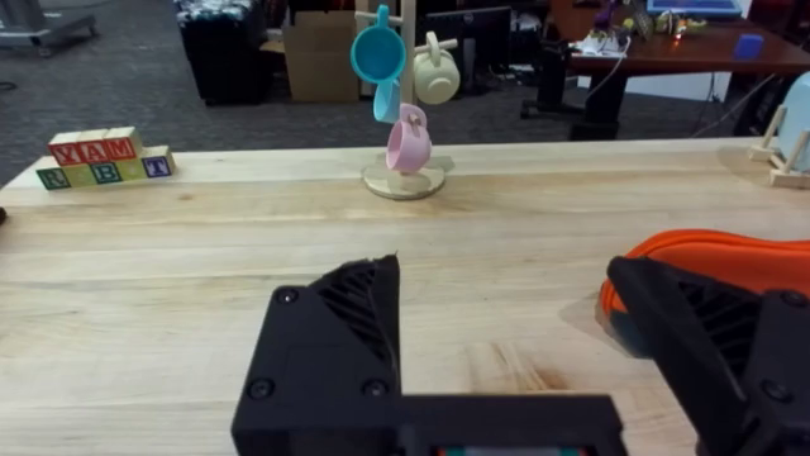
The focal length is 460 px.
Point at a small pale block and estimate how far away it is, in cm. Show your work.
Pixel: (122, 139)
Endpoints: (122, 128), (125, 158)
Size in pixels = sqrt((125 - 122)^2 + (158 - 128)^2) = 30 px
Physical size: about 3.7 cm
Depth = focal length * physical size / size in pixels = 460 * 3.7 / 30 = 56.7 cm
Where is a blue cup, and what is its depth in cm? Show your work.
Pixel: (377, 46)
Endpoints: (361, 32), (403, 65)
Size in pixels = sqrt((403 - 361)^2 + (65 - 32)^2) = 53 px
Physical size: about 5.4 cm
Depth = focal length * physical size / size in pixels = 460 * 5.4 / 53 = 46.9 cm
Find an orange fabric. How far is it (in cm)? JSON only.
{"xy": [761, 265], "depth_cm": 31.8}
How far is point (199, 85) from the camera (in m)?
3.136
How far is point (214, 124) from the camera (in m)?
2.940
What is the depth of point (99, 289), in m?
0.430
